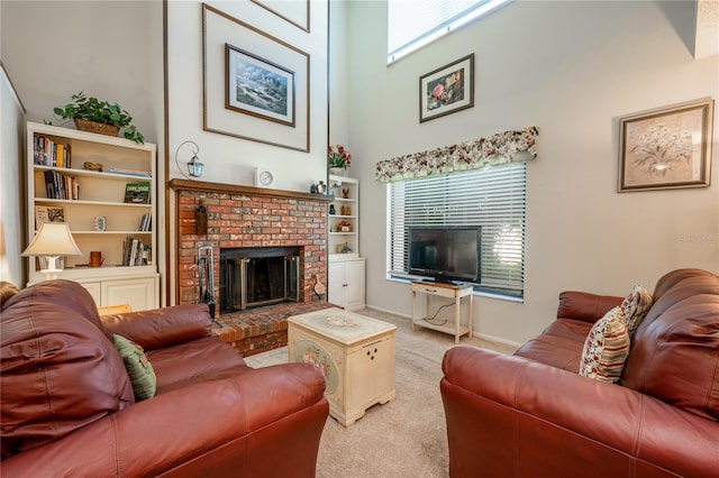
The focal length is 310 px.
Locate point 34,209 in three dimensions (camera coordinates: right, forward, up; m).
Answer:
(-2.69, 2.56, 0.25)

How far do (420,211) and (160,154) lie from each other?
9.79ft

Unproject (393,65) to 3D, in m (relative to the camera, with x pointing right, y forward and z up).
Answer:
(0.48, 4.29, 2.41)

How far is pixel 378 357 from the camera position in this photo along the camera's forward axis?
78.9 inches

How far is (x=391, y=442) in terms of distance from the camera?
5.55 feet

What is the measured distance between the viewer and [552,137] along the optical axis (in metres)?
2.90

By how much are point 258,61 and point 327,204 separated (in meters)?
1.80

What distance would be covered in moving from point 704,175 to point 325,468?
123 inches

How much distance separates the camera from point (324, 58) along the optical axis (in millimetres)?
4074

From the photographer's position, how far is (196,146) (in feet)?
10.2

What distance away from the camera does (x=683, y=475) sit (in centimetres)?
78

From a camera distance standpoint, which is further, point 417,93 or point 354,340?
point 417,93

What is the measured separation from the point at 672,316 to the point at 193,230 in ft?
10.7

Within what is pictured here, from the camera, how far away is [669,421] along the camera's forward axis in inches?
33.1

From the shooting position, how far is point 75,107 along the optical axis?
2889 mm

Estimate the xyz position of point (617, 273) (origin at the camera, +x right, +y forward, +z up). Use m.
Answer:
(2.16, 2.59, -0.29)

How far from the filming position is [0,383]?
2.16ft

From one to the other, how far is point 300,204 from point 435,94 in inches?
83.9

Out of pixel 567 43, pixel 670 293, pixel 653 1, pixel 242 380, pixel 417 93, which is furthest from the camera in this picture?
pixel 417 93

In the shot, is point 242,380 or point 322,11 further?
point 322,11

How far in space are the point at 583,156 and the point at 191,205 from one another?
3613 mm

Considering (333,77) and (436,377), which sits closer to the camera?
(436,377)

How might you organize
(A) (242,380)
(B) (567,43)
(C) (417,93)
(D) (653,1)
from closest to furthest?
1. (A) (242,380)
2. (D) (653,1)
3. (B) (567,43)
4. (C) (417,93)
